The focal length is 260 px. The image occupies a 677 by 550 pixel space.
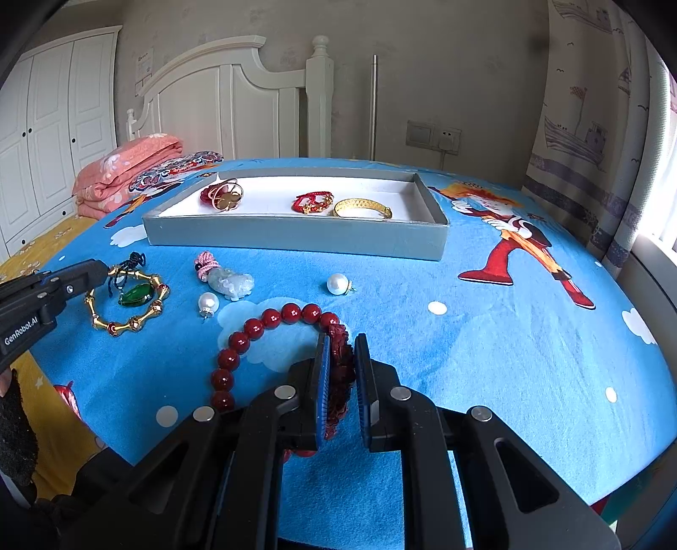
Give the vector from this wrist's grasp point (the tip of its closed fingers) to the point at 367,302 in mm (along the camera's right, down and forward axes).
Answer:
(16, -22, 35)

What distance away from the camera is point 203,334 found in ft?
0.452

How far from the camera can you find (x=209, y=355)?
0.126 m

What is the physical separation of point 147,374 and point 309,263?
0.139m

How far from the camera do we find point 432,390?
4.39 inches

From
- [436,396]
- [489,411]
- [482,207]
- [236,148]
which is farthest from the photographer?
[236,148]

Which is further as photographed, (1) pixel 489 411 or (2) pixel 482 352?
(2) pixel 482 352

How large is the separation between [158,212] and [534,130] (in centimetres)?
95.4

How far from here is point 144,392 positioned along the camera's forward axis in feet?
0.326

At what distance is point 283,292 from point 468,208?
28.1cm

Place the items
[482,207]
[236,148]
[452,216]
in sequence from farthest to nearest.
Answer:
[236,148], [482,207], [452,216]

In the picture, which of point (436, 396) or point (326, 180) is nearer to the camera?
point (436, 396)

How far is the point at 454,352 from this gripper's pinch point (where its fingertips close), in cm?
6.2

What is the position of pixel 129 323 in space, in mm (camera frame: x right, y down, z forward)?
(-143, 29, 132)

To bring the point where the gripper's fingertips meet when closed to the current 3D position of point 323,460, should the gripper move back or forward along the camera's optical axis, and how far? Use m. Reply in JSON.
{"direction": "back", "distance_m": 0.044}

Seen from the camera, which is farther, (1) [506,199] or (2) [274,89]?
(2) [274,89]

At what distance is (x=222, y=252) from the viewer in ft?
0.695

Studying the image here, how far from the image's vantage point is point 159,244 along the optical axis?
0.734 ft

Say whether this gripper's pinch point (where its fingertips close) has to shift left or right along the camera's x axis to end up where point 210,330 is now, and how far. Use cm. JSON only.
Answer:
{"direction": "left", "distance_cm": 7.9}

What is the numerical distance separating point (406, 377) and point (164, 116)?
162.8cm

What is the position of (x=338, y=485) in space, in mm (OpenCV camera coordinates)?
(-1, 78, 76)

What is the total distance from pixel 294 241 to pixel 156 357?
5.32 inches

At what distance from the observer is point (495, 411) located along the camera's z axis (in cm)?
9.8

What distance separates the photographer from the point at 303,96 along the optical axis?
2.460ft

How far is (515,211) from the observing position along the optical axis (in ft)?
1.104

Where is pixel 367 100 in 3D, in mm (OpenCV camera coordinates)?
(89, -595, 719)

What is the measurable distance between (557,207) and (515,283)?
39.8 cm
